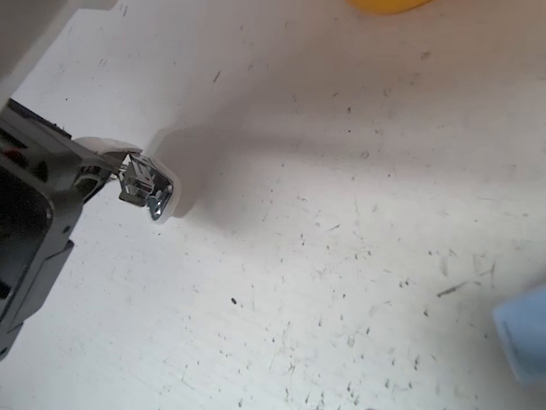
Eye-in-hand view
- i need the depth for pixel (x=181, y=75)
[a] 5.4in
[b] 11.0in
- b
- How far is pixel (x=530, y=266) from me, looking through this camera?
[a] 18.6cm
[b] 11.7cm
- b
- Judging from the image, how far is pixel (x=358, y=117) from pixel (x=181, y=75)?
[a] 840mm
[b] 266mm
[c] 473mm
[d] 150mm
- d
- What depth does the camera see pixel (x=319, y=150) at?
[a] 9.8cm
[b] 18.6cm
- b
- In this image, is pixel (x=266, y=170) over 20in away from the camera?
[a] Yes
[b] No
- b
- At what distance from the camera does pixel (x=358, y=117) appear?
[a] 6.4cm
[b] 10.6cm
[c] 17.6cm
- c
